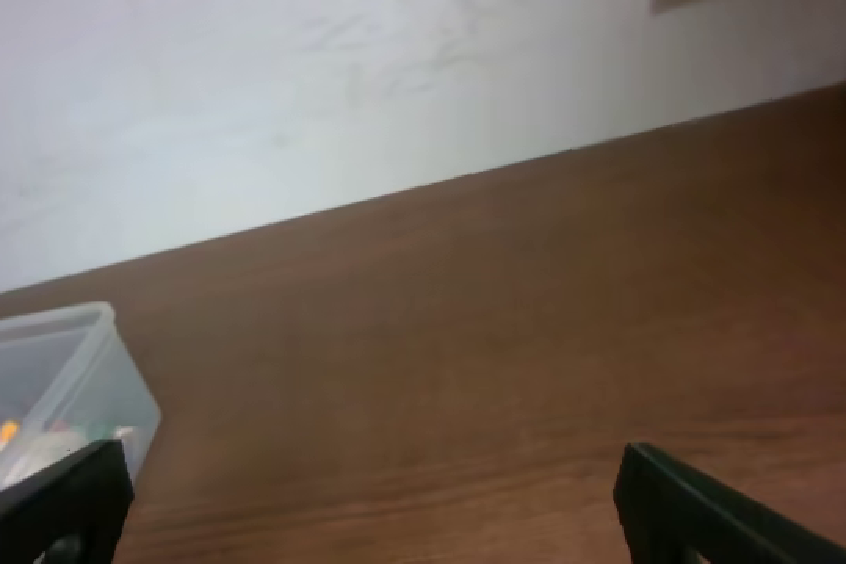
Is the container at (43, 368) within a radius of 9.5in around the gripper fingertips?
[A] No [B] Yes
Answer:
A
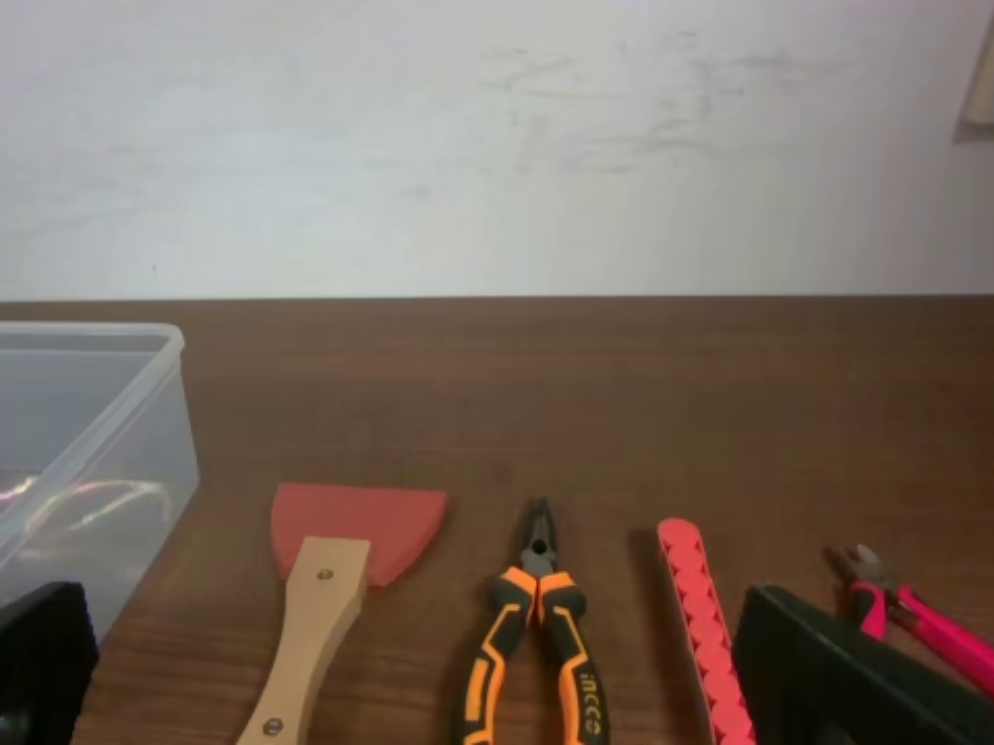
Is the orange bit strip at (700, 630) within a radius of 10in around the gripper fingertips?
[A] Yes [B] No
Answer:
A
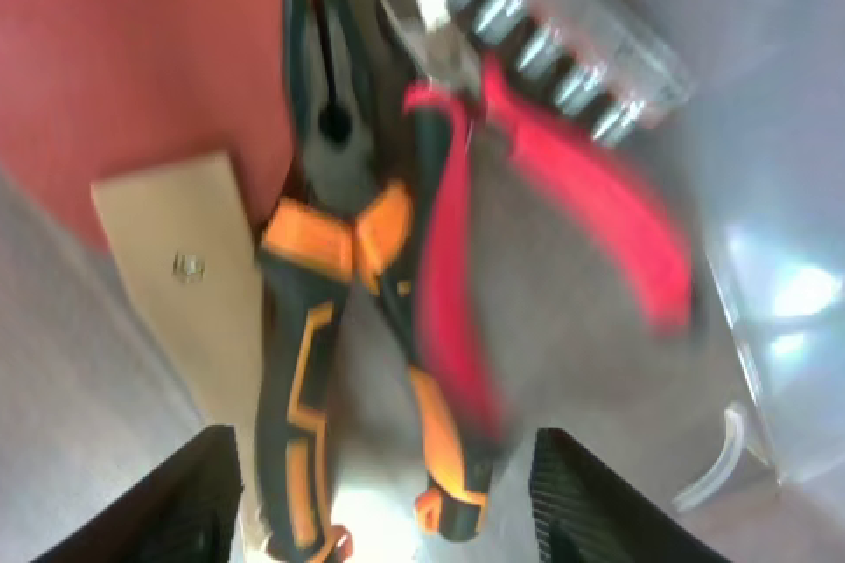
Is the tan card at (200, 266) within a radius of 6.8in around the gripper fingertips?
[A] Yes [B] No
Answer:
A
